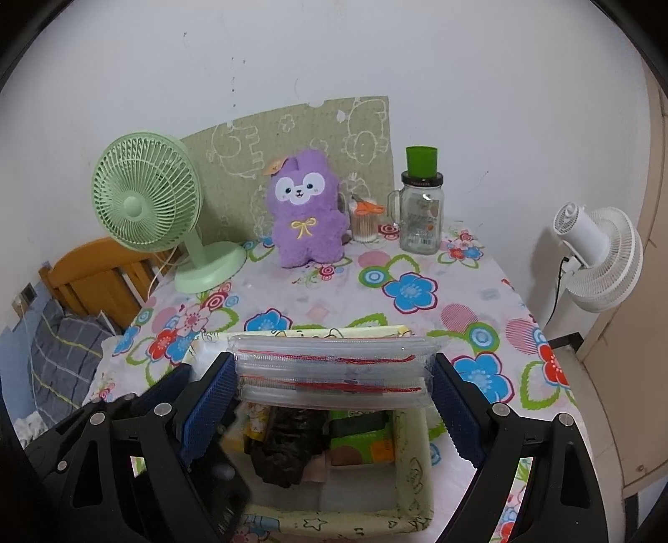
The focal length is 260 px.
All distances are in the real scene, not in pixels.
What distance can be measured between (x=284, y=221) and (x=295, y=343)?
1.161ft

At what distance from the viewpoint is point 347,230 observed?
0.50 metres

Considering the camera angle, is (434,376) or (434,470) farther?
(434,470)

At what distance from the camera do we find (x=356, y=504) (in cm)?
15.7

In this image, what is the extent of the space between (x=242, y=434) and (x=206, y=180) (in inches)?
20.17

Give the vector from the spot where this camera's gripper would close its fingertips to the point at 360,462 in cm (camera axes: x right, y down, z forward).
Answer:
(2.2, 10.3, 3.9)

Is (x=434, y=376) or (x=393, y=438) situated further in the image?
(x=393, y=438)

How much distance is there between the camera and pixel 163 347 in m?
0.34

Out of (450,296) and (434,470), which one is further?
(450,296)

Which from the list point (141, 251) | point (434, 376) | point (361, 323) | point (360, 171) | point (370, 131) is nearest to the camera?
point (434, 376)

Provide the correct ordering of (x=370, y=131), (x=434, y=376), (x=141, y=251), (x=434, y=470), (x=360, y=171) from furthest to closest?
(x=360, y=171) > (x=370, y=131) > (x=141, y=251) > (x=434, y=470) > (x=434, y=376)

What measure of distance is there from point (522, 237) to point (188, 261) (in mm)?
840

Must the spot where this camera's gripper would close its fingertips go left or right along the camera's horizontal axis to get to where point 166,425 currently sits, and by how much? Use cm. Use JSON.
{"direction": "left", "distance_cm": 5.3}

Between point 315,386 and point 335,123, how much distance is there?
1.569ft

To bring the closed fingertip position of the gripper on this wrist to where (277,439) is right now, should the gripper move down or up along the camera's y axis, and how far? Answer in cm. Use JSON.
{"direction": "down", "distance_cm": 8.8}

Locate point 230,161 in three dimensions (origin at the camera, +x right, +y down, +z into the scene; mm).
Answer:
(-213, -264, 467)

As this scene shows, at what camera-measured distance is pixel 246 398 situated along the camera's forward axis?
110 millimetres

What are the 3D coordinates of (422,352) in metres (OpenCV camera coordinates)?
(0.038, 0.028, 0.100)

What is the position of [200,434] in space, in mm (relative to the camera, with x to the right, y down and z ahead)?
(-44, 49, 67)

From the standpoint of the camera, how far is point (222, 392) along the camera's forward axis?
0.298 ft

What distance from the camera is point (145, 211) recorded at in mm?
298

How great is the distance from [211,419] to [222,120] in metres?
0.54

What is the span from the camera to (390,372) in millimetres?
102

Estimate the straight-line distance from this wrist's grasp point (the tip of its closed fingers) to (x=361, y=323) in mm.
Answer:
208

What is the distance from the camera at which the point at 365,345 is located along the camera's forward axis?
10.5 centimetres

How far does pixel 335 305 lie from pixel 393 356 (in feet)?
0.88

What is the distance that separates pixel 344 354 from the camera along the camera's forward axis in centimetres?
10.4
